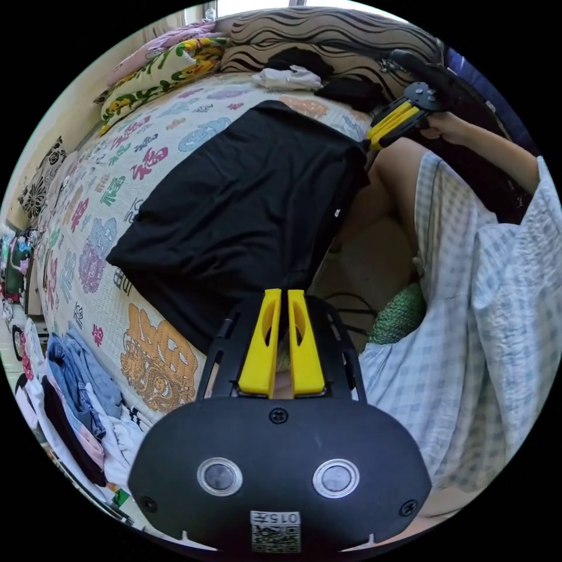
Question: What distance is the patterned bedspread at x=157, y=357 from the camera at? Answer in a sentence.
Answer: It's 25.1 cm away.

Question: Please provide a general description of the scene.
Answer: A black piece of fabric is held between two grippers with yellow fingers over a bed with a colorful patterned cover. A person in a pale checked garment sits at the right, holding one of the grippers. Pillows lie at the far end of the bed, and assorted clothes are piled at the lower left.

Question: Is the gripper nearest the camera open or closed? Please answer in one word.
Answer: Closed

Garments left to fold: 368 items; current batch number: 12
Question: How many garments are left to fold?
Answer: There are 368 garments left to fold.

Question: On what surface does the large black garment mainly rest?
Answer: A bed with a patterned cover

